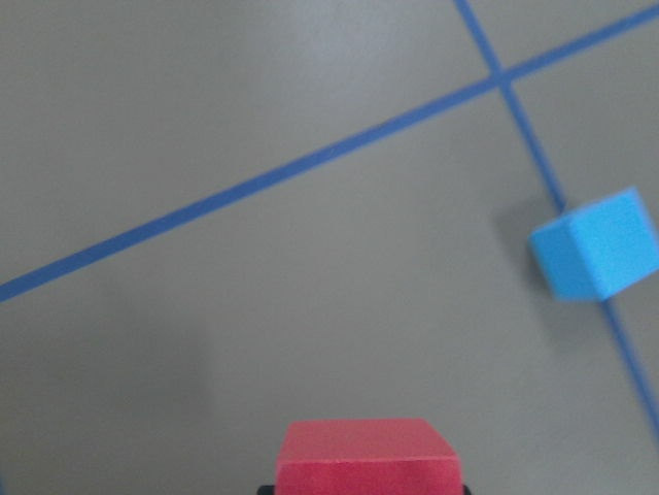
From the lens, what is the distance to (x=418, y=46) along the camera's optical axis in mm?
341

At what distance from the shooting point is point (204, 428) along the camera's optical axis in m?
0.295

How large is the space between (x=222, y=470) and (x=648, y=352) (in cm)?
30.1

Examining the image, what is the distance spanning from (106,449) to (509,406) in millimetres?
257

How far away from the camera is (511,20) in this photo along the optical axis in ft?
1.157

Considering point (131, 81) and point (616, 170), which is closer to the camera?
point (131, 81)

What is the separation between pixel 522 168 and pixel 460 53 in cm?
9.4

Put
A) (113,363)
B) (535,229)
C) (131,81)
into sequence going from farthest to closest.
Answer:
1. (535,229)
2. (131,81)
3. (113,363)

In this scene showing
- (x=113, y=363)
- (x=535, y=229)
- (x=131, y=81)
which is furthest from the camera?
(x=535, y=229)

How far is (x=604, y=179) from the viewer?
0.348 meters

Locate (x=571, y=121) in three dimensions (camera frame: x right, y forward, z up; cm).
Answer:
(17.7, 35.0, 9.4)

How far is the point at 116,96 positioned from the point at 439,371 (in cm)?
27.8

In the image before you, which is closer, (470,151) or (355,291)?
(355,291)

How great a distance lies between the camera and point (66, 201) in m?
0.300

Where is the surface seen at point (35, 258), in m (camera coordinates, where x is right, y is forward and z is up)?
(-0.182, 0.295, -0.005)

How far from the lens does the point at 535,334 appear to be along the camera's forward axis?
328 millimetres

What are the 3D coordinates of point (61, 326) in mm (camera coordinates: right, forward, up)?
(-164, 292, -47)

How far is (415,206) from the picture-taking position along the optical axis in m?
0.327

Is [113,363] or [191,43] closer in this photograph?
[113,363]

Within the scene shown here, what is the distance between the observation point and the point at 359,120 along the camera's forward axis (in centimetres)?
33.0

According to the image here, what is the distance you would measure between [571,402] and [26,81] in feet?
1.374

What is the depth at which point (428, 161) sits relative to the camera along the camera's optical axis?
332mm

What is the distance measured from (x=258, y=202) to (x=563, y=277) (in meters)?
0.211
